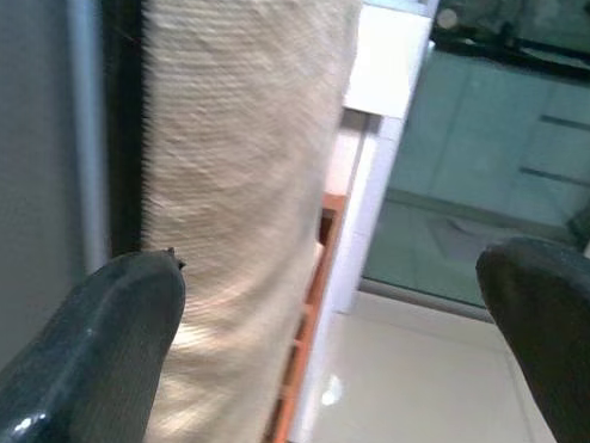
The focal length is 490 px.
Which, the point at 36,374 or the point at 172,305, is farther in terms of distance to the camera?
the point at 172,305

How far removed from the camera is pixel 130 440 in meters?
0.076

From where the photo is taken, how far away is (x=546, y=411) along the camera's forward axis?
8.1cm

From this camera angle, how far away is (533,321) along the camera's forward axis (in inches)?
3.29

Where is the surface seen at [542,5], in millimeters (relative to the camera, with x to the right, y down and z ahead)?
(502, -438, 969)

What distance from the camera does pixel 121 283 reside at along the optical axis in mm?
77

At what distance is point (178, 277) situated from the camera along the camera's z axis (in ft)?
0.320

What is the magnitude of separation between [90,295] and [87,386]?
0.60 inches

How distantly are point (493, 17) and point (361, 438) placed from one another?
35.15 inches

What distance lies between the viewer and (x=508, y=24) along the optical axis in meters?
0.990

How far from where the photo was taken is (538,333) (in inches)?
3.23

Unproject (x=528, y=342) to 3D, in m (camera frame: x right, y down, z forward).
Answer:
(0.041, 0.021, 0.085)

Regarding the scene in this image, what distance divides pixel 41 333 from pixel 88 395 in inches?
0.46

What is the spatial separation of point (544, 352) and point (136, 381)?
0.217 feet

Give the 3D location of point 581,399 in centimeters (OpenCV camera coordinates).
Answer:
(4.2, 2.6, 7.1)

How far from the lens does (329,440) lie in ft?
3.151

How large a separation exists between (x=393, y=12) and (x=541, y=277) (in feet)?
3.089

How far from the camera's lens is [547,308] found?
0.260 ft
